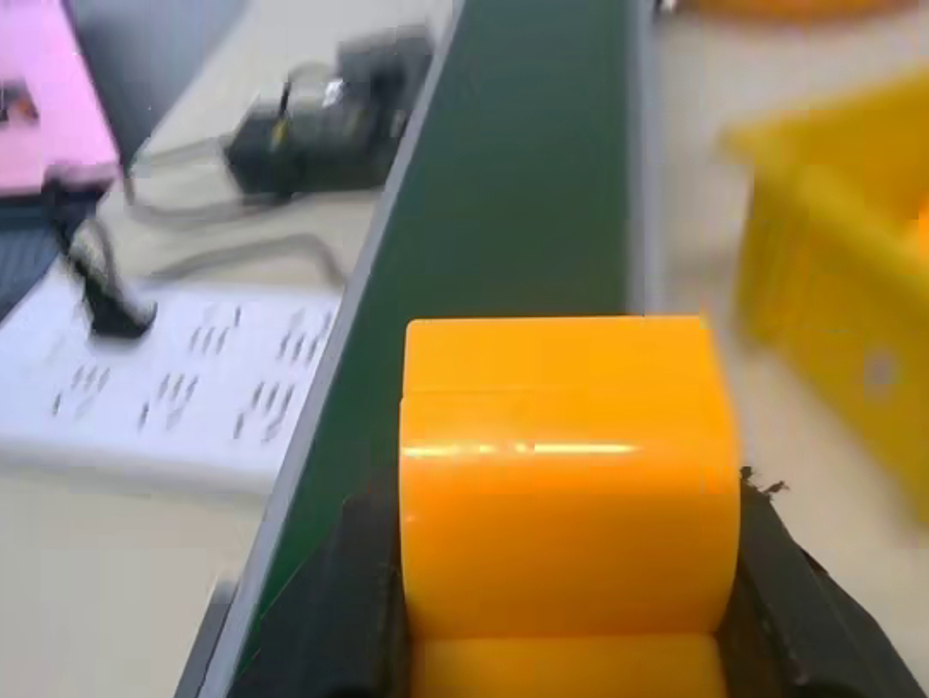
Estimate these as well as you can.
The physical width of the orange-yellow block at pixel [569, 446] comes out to 3.3 centimeters.
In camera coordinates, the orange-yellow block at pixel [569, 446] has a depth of 6.6 centimeters.
